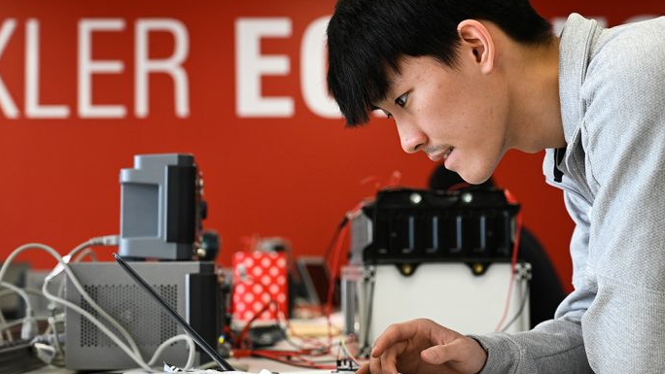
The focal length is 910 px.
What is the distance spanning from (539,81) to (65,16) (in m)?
3.94

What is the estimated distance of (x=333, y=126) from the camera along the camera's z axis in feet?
15.4

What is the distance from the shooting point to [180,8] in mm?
4701

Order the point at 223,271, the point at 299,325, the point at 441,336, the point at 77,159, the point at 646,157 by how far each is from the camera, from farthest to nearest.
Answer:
the point at 77,159 → the point at 299,325 → the point at 223,271 → the point at 441,336 → the point at 646,157

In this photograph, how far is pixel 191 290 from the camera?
144 centimetres

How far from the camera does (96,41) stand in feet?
15.4

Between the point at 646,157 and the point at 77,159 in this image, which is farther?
the point at 77,159

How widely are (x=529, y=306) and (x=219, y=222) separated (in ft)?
9.53

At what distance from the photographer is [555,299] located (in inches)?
91.9

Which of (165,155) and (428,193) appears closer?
(165,155)

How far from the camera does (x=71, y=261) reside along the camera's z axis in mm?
1463

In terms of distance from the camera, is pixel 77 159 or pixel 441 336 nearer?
pixel 441 336

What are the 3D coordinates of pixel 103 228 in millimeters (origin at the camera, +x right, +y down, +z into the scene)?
(-1158, 212, 4634)

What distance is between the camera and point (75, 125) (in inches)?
183

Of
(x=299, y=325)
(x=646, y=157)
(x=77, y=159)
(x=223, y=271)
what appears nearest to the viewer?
(x=646, y=157)

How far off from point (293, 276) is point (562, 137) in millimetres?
2768

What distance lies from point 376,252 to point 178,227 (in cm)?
53

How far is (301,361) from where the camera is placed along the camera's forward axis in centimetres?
163

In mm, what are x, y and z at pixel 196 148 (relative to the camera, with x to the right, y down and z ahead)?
(-693, -199, 4672)

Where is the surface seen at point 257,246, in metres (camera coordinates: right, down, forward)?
(-0.35, 0.28, 4.28)

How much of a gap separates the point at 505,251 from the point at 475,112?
2.57 ft

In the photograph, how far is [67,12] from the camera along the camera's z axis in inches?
185

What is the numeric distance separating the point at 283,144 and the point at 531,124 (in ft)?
11.5
